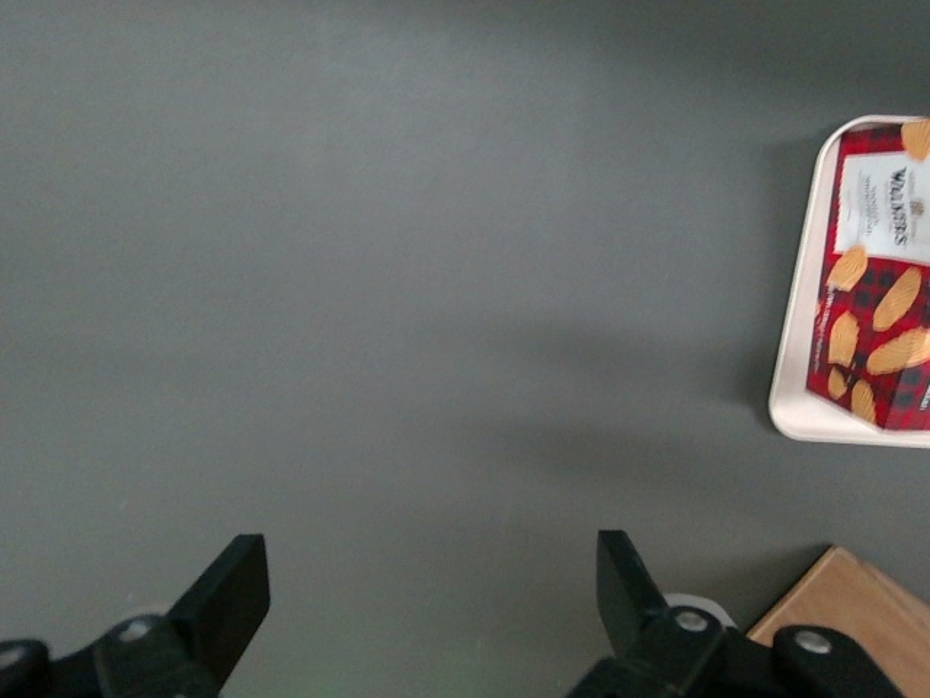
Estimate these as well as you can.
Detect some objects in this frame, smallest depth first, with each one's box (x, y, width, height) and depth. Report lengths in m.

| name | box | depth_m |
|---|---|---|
| red cookie box | [806, 125, 124, 305] | 0.398 |
| white tray | [769, 115, 161, 333] | 0.505 |
| brown wooden block | [747, 547, 183, 151] | 0.512 |

